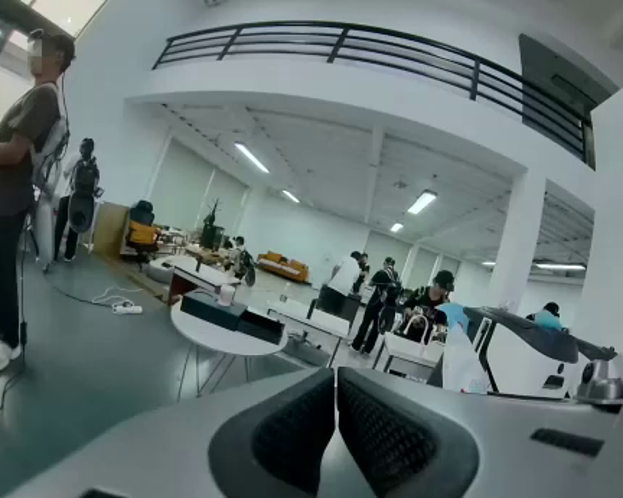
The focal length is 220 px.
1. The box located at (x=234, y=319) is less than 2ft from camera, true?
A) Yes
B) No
B
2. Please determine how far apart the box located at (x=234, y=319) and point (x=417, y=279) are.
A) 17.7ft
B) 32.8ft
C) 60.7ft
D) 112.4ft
A
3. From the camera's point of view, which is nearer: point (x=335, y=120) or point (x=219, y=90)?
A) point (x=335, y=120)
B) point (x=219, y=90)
B
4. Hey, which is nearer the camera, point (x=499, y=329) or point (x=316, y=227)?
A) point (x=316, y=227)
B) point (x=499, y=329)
B
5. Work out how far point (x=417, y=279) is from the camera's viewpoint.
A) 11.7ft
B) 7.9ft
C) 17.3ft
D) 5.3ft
C
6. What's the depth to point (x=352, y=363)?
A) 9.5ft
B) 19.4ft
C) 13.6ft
A
